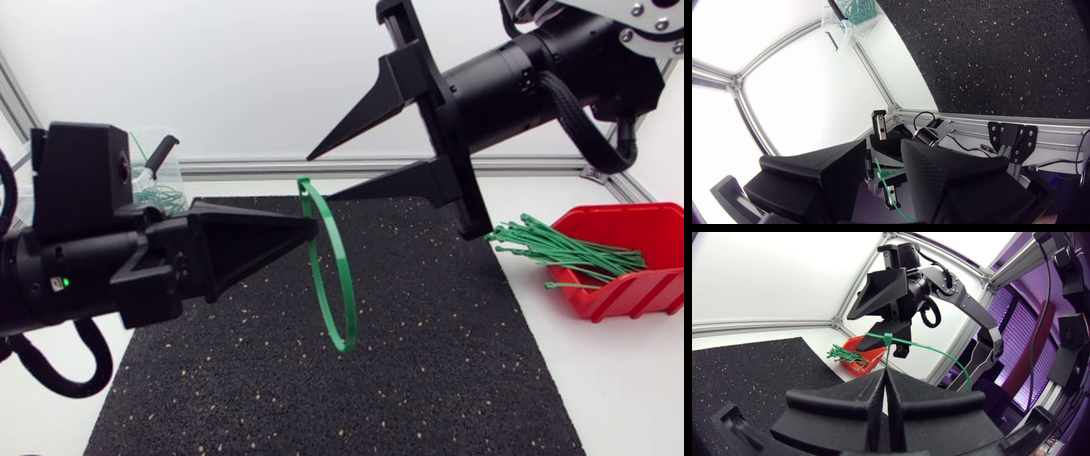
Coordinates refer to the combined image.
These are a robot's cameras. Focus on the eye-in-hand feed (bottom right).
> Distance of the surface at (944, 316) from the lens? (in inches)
28.6 in
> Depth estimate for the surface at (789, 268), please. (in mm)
443 mm
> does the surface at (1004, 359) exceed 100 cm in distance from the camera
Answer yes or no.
Yes
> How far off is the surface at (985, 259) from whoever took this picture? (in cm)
48.3 cm
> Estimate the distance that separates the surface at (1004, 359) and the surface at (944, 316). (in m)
2.244 m
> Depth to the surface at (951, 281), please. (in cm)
24.4 cm
